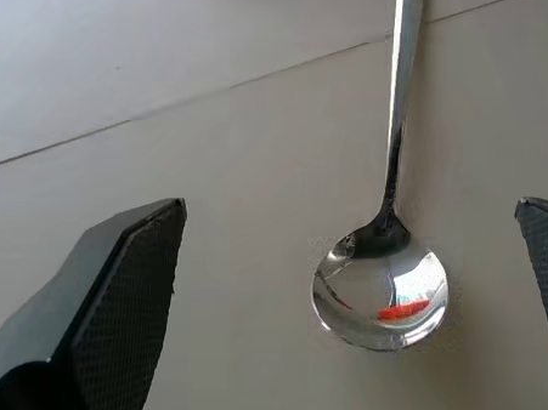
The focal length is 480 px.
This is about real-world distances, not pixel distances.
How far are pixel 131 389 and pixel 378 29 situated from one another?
18.5 cm

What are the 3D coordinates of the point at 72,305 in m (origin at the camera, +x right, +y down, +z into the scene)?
(-0.026, 0.013, 0.065)

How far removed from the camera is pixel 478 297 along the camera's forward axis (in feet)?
0.53

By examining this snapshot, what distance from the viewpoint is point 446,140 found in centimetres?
18.4

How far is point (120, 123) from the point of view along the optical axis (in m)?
0.23

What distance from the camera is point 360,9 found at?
216mm

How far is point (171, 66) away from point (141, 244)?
0.17m

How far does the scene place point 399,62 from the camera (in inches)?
7.89

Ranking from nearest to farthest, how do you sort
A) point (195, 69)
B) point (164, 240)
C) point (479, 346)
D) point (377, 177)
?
point (164, 240)
point (479, 346)
point (377, 177)
point (195, 69)

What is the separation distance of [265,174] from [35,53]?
15.4 centimetres

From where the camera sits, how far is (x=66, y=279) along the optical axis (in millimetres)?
70

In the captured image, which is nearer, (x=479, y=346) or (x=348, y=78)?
(x=479, y=346)

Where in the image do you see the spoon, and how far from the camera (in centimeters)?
(387, 251), 17.6 centimeters

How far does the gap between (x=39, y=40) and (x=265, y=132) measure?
0.15m

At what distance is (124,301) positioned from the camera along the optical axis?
72mm

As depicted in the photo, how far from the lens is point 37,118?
9.52 inches

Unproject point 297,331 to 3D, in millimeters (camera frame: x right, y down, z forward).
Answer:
(8, 44, 171)

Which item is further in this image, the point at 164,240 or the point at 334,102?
the point at 334,102
